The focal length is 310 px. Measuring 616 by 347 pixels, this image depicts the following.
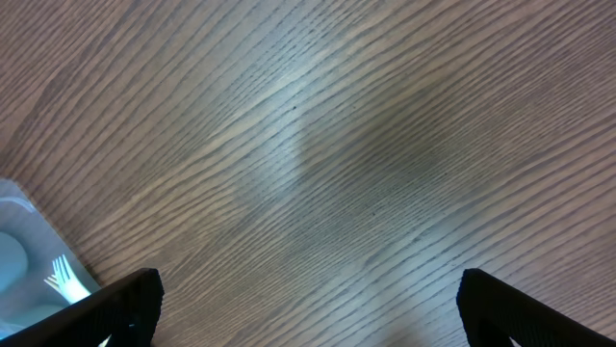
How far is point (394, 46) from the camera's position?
0.758 feet

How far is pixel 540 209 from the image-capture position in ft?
0.812

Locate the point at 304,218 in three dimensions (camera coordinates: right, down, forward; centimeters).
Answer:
(-0.1, 4.0, 26.9)

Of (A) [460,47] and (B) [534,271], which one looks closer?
(A) [460,47]

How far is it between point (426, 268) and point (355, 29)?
20.4 cm

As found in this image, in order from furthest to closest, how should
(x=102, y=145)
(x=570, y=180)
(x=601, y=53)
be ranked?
(x=102, y=145)
(x=570, y=180)
(x=601, y=53)

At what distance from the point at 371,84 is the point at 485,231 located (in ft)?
0.503

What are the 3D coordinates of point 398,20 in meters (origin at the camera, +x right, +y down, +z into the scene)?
(0.068, -0.110, 0.227)

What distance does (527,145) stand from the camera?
237 mm

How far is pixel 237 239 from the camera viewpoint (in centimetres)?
28.0

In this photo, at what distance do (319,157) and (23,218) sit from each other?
0.943 ft

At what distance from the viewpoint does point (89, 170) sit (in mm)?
279

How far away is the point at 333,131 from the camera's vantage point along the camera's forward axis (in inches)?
9.84

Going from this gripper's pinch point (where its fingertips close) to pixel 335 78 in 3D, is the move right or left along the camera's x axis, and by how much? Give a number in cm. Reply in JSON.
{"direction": "right", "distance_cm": 2.3}

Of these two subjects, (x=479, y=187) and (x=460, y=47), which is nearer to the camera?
(x=460, y=47)

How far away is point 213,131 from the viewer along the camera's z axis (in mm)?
260

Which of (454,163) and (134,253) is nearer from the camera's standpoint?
(454,163)

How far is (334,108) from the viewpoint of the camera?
0.806 ft

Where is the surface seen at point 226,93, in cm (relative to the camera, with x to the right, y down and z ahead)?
(-6.3, -6.4, 25.1)

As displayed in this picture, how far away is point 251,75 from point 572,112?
0.243m

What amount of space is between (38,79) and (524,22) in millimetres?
386

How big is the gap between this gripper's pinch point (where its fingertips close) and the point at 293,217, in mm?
176

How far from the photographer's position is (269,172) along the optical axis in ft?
0.862

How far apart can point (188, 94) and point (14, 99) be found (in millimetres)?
159

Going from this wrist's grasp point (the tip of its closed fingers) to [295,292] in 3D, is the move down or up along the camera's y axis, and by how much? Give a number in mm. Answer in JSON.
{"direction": "down", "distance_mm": 76}

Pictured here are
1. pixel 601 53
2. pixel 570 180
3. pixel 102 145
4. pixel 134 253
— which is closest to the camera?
pixel 601 53

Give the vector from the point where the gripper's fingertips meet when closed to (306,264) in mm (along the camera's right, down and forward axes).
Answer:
(1, 48, 184)
